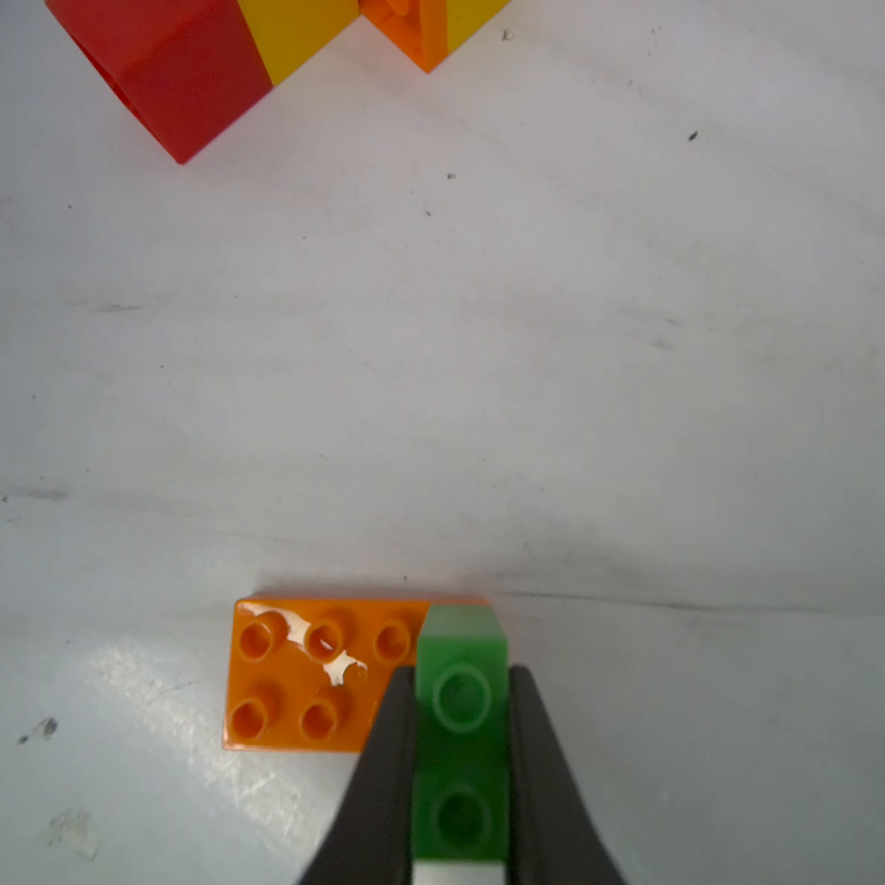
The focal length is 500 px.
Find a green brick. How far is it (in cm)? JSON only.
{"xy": [462, 650], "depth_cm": 8.5}
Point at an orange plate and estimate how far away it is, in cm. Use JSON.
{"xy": [315, 653], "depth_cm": 11.5}
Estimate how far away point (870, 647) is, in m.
0.127
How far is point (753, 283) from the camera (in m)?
0.146
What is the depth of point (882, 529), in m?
0.133
